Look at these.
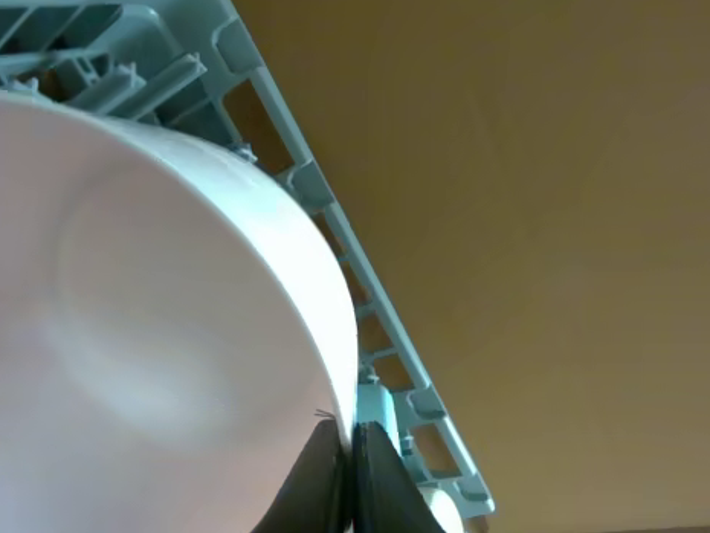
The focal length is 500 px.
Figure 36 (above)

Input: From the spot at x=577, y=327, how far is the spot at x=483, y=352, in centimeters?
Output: Approx. 9.4 cm.
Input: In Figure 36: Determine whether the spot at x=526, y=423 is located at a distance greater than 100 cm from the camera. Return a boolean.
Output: False
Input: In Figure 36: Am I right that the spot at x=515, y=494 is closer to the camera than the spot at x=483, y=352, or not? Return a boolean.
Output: False
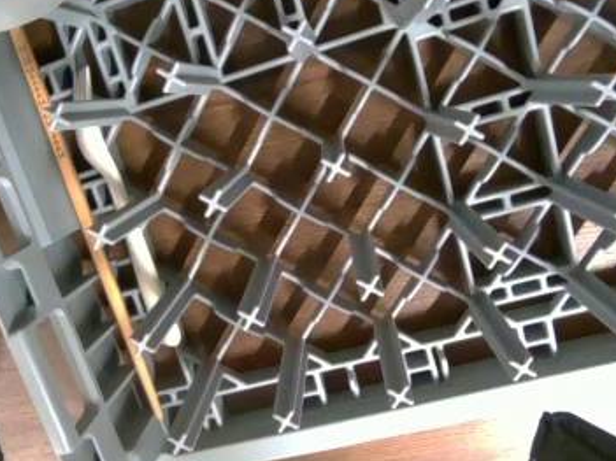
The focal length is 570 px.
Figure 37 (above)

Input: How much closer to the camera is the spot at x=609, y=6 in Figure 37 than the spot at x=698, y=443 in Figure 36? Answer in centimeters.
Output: 22.5 cm.
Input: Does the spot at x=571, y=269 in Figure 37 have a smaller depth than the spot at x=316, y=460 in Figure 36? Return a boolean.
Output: False
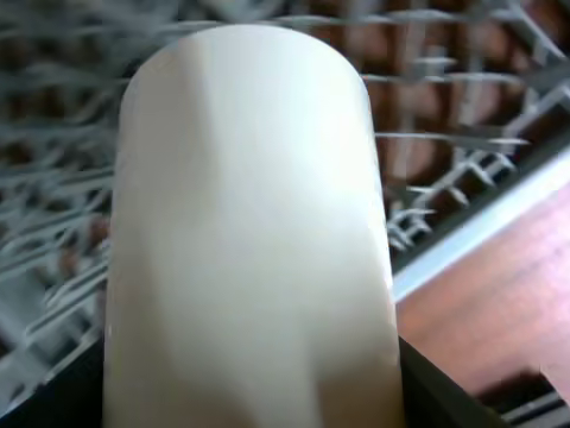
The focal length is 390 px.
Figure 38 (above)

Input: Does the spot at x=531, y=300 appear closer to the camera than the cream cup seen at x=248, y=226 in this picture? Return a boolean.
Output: False
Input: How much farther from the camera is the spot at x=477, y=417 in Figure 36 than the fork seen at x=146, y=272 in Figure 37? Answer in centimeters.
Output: 24.2 cm.
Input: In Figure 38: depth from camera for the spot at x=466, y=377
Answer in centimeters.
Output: Approx. 32.8 cm.
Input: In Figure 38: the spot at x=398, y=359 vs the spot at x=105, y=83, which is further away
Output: The spot at x=105, y=83.
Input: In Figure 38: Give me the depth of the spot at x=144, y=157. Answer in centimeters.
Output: Approx. 8.2 cm.
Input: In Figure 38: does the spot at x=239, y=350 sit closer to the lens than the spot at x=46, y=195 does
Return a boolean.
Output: True
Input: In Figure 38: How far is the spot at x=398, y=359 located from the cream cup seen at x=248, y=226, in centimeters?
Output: Approx. 4.4 cm.
